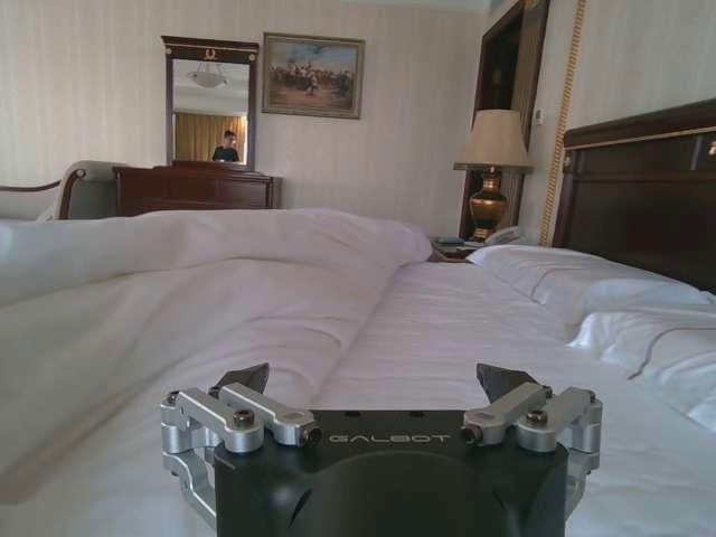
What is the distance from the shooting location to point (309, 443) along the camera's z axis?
129 mm

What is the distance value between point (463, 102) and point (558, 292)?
2.77 m

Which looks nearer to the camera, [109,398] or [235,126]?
[109,398]

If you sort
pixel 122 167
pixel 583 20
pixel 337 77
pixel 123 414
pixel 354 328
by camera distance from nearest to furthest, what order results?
pixel 123 414
pixel 354 328
pixel 583 20
pixel 122 167
pixel 337 77

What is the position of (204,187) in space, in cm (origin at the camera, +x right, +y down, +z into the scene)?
(-108.5, -62.3, 320.8)

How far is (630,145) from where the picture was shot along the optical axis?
1557 mm

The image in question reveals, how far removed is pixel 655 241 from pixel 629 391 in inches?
35.12

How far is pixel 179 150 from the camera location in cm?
355.9

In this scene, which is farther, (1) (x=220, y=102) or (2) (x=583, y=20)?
(1) (x=220, y=102)

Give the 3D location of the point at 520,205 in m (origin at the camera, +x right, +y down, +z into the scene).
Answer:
(0.991, -0.394, 2.569)

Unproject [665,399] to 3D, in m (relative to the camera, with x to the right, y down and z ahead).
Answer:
(0.521, 0.213, 0.723)

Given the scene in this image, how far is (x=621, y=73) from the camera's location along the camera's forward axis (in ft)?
5.61

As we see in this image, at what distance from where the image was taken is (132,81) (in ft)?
11.41

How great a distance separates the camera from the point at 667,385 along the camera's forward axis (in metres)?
0.74

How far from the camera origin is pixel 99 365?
401mm

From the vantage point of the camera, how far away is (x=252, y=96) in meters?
3.50

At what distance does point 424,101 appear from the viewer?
3588mm

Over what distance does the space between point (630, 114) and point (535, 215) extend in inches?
30.59

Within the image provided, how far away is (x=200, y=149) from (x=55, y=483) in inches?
140.85

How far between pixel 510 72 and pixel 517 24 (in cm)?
47.5

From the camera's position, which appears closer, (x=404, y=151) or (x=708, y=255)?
(x=708, y=255)

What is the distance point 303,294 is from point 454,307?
0.70 m

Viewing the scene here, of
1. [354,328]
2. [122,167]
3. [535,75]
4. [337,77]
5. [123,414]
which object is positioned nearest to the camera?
[123,414]
